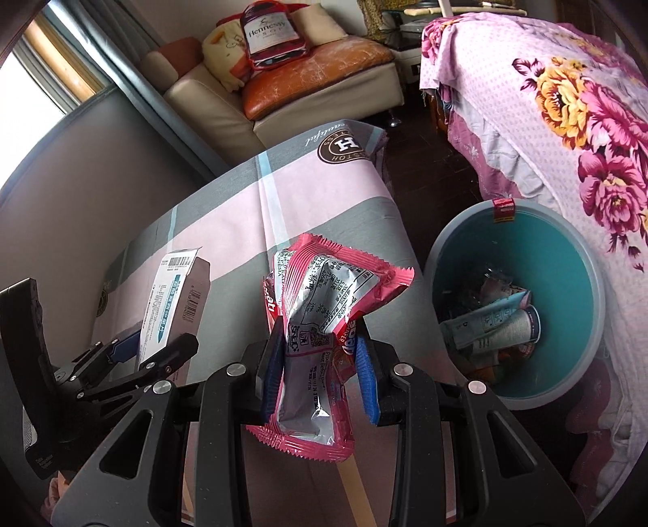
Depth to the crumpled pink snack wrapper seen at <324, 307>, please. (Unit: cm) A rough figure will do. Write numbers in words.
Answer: ten centimetres
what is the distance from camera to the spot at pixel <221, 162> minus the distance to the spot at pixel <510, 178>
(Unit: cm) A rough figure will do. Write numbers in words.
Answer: fifty-one centimetres
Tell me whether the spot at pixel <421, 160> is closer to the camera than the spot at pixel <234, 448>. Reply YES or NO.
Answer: NO
